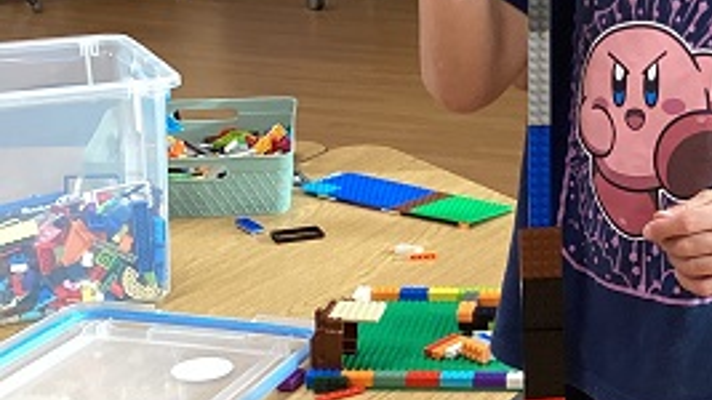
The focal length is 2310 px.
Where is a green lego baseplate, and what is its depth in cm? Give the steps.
Position in the image: (406, 337)
Opposite edges: (345, 356), (508, 364)
Apparent size = sqrt((508 - 345)**2 + (364 - 356)**2) = 163 px
Real size ~ 14.4 cm
Distance from the camera = focal length * real size / apparent size = 2310 * 14.4 / 163 = 204.1 cm
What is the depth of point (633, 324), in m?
1.66
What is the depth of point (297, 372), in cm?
195.7
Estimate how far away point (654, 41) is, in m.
1.64
